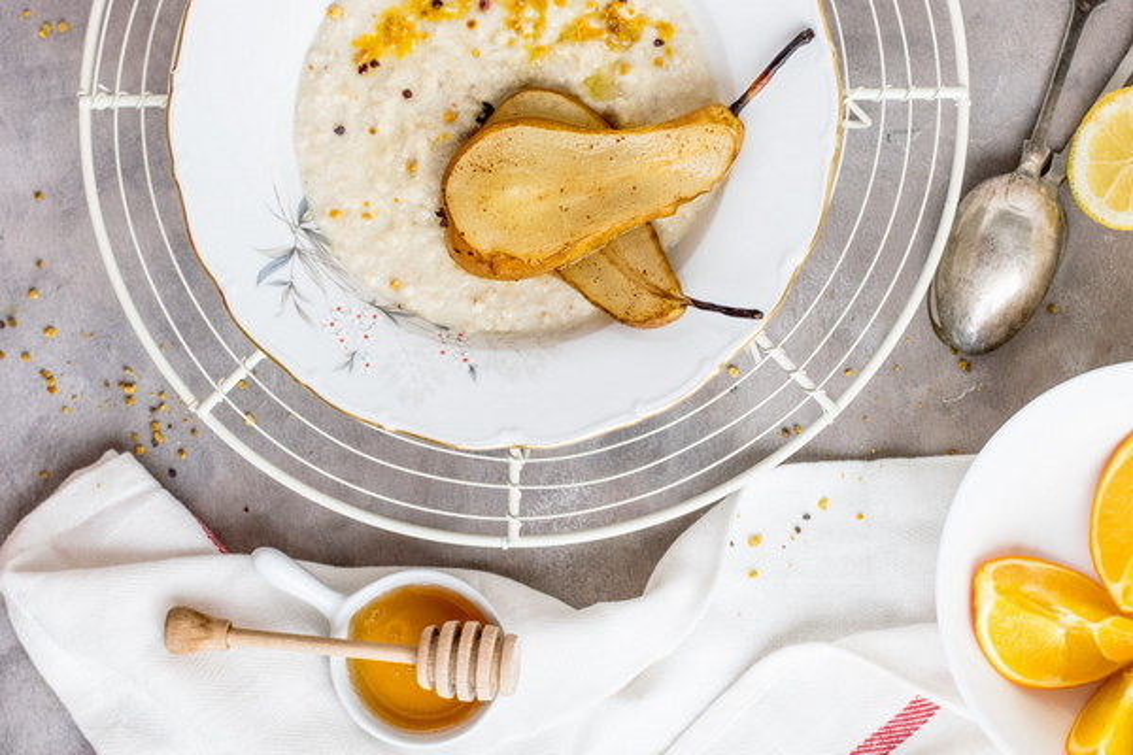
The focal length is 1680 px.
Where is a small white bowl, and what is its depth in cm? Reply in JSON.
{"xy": [340, 629], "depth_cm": 61.5}
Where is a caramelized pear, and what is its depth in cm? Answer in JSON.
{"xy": [582, 182], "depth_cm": 55.7}
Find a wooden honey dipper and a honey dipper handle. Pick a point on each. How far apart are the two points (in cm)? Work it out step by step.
Wooden honey dipper: at (433, 655), depth ≈ 59.1 cm
Honey dipper handle: at (235, 637), depth ≈ 60.9 cm
Gap across the image ≈ 7.3 cm
Depth gap = 60.9 - 59.1 = 1.8 cm
Total distance = sqrt(gap across the image^2 + depth gap^2) = sqrt(7.3^2 + 1.8^2) = 7.5 cm
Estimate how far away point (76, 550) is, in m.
0.633
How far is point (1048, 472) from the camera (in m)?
0.599
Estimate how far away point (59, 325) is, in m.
0.640
